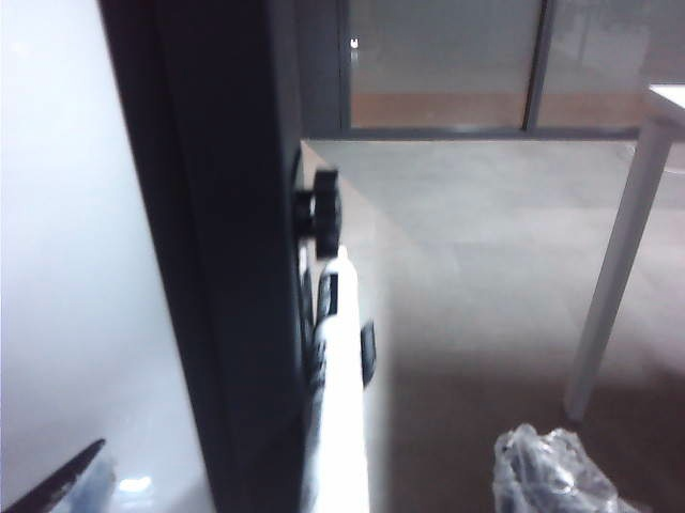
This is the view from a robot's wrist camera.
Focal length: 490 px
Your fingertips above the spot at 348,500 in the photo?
Yes.

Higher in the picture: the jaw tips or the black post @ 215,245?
In the picture, the black post @ 215,245 appears higher than the jaw tips.

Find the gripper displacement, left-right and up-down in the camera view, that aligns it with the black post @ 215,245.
The gripper is lined up with the black post @ 215,245 once it moves 0.021 metres to the left and 0.027 metres up.

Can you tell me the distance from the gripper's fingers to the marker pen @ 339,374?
Straight-line range from the fingertips to the marker pen @ 339,374: 0.038 metres.

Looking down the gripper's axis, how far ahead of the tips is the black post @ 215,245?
The along-axis distance from the fingertips to the black post @ 215,245 works out to 0.030 metres.

